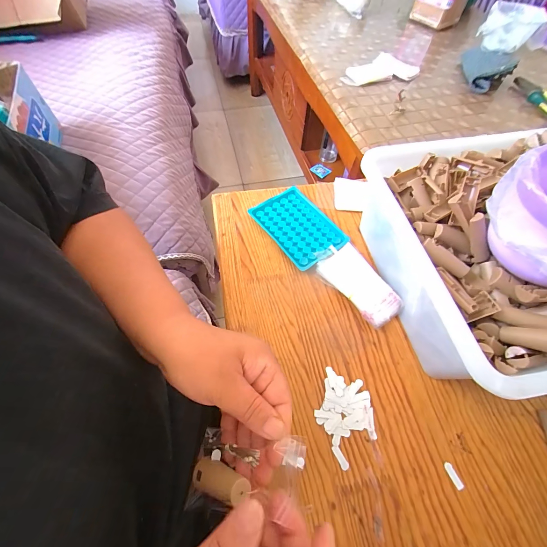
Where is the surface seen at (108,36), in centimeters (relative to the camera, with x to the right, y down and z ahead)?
(-54.3, -78.1, 90.1)

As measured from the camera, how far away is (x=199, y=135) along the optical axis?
1396 mm

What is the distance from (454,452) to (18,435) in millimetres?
360

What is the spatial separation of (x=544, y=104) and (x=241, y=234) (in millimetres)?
820

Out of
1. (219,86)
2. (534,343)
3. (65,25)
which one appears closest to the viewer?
(534,343)

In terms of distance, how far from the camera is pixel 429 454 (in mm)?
276

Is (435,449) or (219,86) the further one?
(219,86)

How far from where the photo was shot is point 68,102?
69.3 centimetres

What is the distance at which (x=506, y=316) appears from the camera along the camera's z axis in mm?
254

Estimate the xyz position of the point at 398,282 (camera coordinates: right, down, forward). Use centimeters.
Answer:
(15.6, 1.1, 34.0)

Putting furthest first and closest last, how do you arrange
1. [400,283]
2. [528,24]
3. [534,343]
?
[528,24]
[400,283]
[534,343]

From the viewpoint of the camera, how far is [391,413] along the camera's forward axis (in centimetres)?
29.2

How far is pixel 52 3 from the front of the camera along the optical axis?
80.5 cm

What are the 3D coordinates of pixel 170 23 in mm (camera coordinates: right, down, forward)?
(-405, -988, 1079)

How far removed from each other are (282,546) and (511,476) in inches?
9.80

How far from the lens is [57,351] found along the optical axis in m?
0.172

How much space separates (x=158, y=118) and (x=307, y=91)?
441 millimetres

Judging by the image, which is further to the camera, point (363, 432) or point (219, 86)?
point (219, 86)

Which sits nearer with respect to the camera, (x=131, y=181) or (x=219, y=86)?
(x=131, y=181)

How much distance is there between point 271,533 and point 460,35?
1258mm

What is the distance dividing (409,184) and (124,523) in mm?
419

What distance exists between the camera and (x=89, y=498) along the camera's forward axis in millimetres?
207

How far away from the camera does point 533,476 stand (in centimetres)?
26.8
